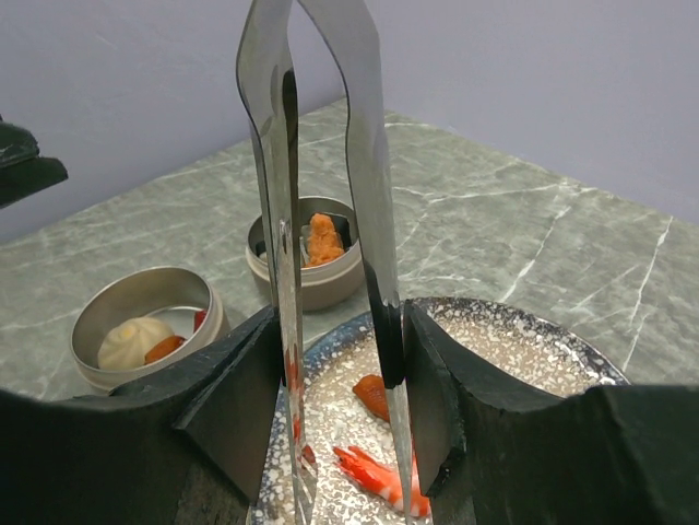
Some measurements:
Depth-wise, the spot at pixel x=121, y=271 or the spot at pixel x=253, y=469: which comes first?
The spot at pixel x=253, y=469

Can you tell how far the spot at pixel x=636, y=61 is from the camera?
43.9 cm

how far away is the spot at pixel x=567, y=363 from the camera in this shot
32.9 cm

